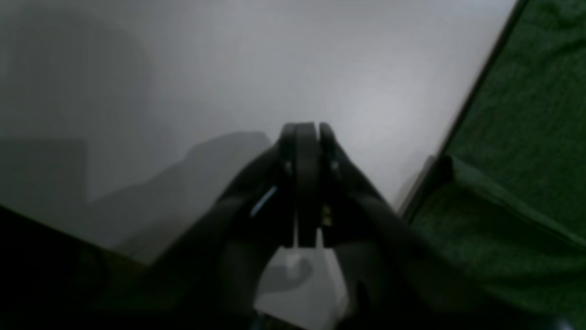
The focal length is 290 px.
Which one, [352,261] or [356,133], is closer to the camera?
[352,261]

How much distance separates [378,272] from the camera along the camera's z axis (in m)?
0.065

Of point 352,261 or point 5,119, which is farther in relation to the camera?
point 5,119

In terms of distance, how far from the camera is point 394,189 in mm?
150

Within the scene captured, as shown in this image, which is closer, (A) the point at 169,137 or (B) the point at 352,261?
(B) the point at 352,261

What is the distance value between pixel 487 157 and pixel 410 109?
0.169 feet

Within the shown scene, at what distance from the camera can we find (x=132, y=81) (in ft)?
0.430

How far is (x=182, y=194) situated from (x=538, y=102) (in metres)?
0.198

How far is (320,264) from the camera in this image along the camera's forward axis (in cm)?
14.9

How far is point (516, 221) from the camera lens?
158mm

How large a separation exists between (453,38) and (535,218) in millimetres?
110

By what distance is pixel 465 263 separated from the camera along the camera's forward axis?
15.6 cm

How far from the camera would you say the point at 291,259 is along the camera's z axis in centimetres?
14.7

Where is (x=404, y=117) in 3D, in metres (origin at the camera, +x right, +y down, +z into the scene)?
(0.058, -0.025, 0.149)

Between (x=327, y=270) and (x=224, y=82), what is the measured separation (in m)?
0.106

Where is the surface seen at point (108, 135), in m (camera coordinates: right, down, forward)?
(-0.081, -0.013, 0.131)

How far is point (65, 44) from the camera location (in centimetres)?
12.5
